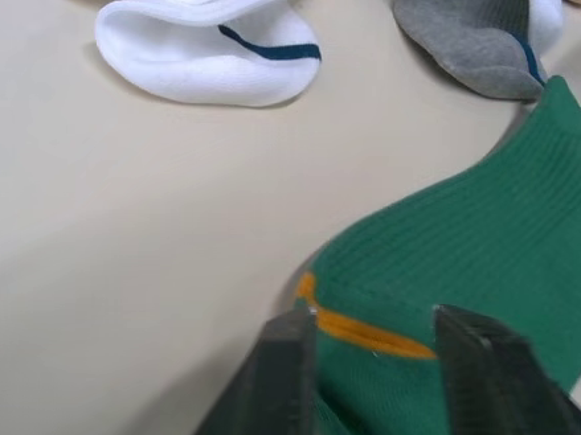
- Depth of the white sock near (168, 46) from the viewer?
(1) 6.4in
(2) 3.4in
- 1
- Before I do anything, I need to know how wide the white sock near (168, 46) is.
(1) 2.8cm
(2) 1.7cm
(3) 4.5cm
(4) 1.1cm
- 1
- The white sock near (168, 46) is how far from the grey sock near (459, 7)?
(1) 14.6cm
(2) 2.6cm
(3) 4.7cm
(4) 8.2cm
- 1
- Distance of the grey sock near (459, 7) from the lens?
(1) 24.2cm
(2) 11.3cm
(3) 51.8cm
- 1
